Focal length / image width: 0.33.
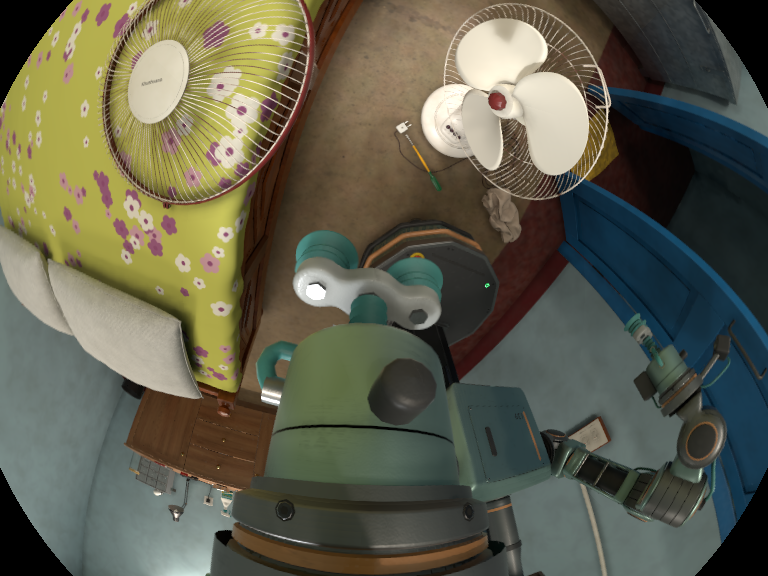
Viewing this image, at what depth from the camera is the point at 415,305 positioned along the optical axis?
115mm

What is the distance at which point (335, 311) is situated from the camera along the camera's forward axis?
1.271m

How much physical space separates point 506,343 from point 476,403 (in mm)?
964

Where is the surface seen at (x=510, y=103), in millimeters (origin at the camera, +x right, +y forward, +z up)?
(239, 353, 349)

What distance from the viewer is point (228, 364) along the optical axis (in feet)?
2.211

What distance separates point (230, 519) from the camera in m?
1.268

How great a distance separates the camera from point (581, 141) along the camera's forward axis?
0.287m

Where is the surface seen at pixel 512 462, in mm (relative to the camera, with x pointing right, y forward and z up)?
(263, 391, -357)

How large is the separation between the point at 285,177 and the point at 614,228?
114.9 cm

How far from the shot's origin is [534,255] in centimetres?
114.3

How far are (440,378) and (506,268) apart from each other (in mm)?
1271

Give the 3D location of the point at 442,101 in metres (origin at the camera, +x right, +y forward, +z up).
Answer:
(0.194, 0.675, 0.618)

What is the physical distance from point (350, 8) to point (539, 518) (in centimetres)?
196.6

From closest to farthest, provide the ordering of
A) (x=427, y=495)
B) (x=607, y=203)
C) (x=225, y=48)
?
(x=427, y=495) < (x=225, y=48) < (x=607, y=203)

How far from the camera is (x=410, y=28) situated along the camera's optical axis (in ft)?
1.731

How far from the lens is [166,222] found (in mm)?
375

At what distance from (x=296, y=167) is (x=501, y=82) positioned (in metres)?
0.723

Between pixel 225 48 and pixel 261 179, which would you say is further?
pixel 261 179

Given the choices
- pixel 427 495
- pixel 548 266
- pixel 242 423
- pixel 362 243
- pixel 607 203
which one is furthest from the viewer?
pixel 242 423

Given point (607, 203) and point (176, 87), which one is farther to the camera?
point (607, 203)

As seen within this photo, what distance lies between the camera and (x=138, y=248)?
39.7cm

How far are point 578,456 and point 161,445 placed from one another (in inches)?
97.49

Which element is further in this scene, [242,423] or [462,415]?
[242,423]
